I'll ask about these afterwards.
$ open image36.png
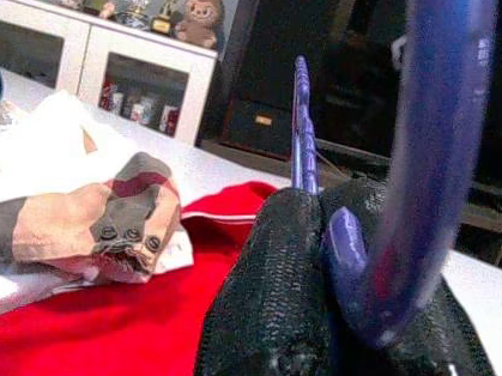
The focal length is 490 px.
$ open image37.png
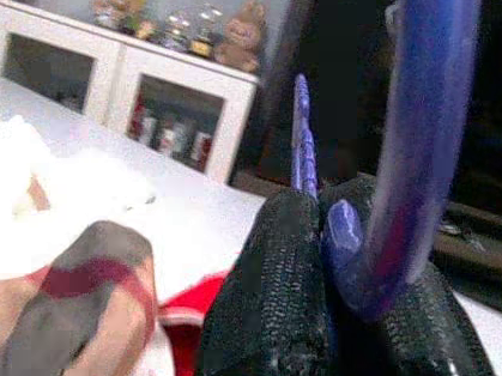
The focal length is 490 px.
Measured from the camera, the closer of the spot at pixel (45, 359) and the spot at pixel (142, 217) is the spot at pixel (45, 359).
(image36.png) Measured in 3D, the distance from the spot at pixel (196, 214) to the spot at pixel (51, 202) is twelve centimetres.
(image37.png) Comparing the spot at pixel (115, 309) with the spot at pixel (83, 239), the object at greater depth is the spot at pixel (83, 239).
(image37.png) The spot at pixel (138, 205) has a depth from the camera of sixty-one centimetres.
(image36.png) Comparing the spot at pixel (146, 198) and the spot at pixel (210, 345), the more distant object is the spot at pixel (146, 198).
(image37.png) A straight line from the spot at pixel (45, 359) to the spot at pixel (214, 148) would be one hundred twenty-one centimetres long.
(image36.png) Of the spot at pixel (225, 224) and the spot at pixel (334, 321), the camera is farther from the spot at pixel (225, 224).
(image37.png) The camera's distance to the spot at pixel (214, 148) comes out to one hundred thirty-nine centimetres.
